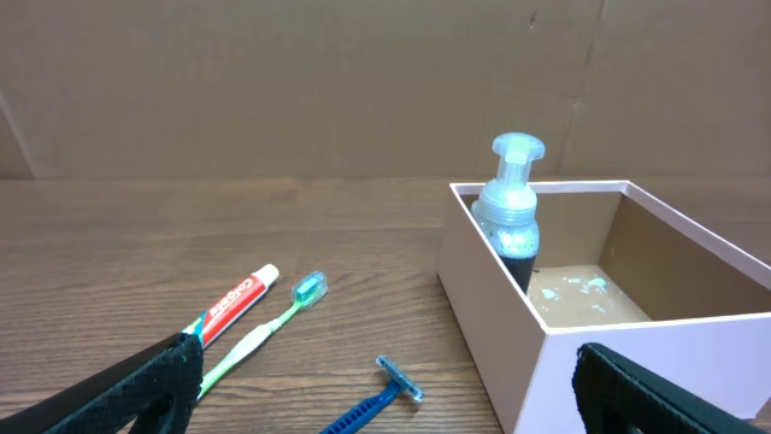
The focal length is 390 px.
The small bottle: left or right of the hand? Right
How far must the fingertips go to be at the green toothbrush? 27 cm
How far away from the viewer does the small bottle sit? 28 cm
